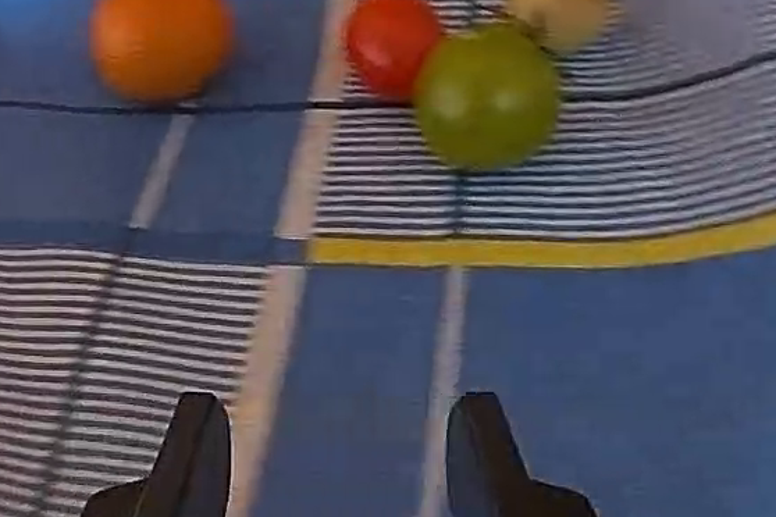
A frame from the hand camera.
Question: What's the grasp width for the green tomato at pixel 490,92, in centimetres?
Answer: 3.3 centimetres

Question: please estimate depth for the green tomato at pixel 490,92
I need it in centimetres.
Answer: 18.0 centimetres

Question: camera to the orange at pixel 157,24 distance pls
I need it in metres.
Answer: 0.215 metres

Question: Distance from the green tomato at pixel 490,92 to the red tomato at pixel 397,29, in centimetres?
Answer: 3.6 centimetres

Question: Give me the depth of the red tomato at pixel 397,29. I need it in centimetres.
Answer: 20.5 centimetres

